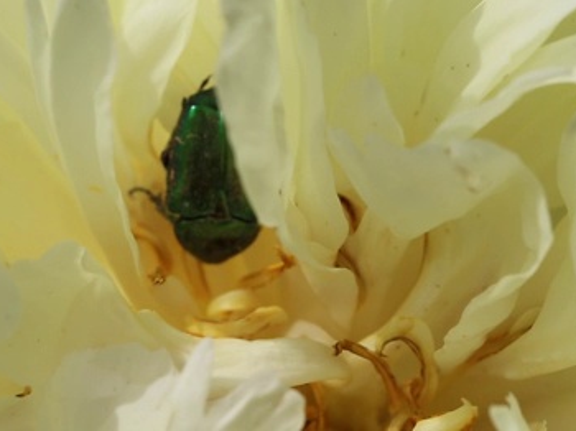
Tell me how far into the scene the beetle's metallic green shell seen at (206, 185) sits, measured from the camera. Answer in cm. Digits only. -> 25.9
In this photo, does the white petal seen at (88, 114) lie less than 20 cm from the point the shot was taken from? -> No.
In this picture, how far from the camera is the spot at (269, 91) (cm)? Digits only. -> 23.6
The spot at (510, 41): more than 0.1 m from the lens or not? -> Yes.
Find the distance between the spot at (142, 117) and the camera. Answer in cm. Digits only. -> 25.8
